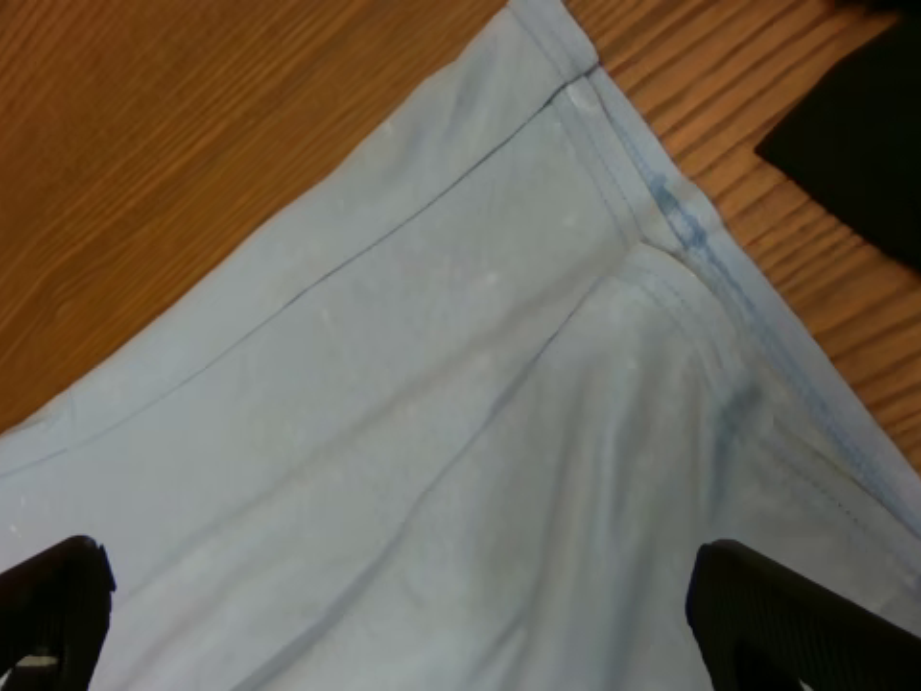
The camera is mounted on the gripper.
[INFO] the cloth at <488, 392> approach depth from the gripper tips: 150mm
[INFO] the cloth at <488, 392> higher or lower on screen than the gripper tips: Higher
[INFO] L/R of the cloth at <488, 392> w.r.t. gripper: Right
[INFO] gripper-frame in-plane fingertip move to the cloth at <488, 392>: 35mm right, then 52mm down
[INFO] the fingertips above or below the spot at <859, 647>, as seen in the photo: Above
